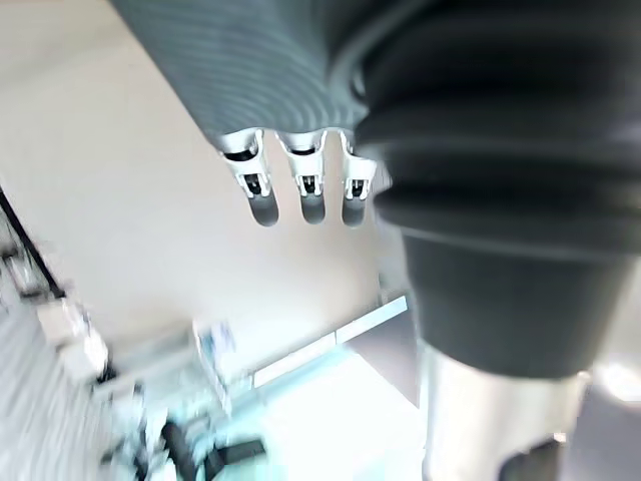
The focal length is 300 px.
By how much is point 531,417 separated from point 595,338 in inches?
0.90

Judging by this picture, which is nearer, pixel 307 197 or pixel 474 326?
pixel 474 326

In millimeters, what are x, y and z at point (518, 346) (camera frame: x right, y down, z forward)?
(41, 21, 66)

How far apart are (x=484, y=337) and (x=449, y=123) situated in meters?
0.046

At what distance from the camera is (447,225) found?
62 mm

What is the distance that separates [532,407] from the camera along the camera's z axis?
0.227ft

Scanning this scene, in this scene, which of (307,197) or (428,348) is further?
(307,197)

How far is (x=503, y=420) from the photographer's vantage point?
7.2 centimetres

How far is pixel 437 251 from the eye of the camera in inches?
2.68

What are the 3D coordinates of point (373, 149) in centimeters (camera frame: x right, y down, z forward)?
(1.0, -2.3, 7.0)

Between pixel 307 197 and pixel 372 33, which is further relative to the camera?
pixel 307 197

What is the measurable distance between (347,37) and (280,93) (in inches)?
0.90

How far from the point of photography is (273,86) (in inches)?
2.94

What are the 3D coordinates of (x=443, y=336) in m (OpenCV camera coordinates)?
(0.028, 0.021, 0.074)

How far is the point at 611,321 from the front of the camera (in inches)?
2.62

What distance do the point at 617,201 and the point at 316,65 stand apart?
6.4 cm

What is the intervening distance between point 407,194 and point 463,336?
0.035 m

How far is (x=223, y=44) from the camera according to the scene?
0.067 meters

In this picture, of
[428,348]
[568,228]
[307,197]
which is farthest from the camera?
[307,197]

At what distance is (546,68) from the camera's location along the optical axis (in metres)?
0.049

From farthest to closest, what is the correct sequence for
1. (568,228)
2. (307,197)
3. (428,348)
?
(307,197) > (428,348) > (568,228)

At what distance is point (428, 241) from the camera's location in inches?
2.72
